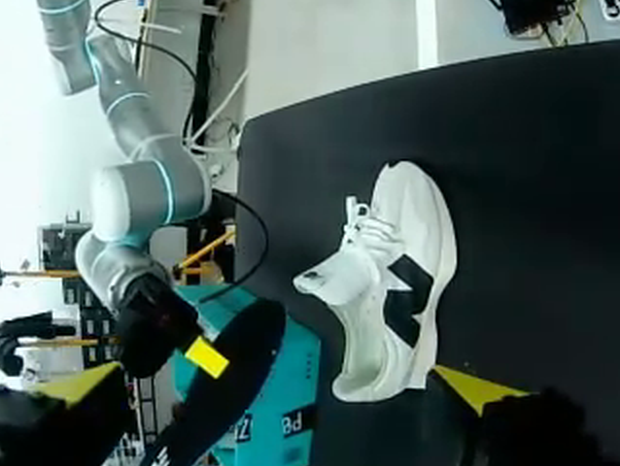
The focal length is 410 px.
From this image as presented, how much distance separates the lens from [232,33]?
297.7 centimetres

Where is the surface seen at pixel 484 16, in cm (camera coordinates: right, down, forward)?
(60.8, -72.4, 115.6)

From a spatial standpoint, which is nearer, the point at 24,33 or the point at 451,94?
the point at 451,94

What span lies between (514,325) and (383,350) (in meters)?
0.159

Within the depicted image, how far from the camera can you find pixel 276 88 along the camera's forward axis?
7.810 ft

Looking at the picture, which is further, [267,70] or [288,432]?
[267,70]

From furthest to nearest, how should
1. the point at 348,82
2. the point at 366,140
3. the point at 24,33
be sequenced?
the point at 24,33 > the point at 348,82 > the point at 366,140

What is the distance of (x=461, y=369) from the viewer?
0.441 metres

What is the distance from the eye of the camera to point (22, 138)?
2.561 m

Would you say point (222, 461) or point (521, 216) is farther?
point (222, 461)

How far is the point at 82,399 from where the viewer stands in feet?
0.260

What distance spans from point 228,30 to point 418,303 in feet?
10.659

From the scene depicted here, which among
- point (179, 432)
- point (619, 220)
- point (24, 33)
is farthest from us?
point (24, 33)

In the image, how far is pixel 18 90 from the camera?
8.127 ft

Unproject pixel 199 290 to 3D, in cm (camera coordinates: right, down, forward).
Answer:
(-25.2, 13.2, 90.6)

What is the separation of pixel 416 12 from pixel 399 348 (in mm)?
1440

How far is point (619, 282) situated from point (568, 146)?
13.7cm

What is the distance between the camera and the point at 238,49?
2.878 metres

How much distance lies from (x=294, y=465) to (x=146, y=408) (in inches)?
130.65

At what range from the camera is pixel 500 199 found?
0.406 meters

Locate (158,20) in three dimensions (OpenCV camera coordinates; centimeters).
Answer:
(-131.5, -190.0, 310.4)

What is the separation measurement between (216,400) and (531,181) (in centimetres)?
37.4

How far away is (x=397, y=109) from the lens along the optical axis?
1.739ft
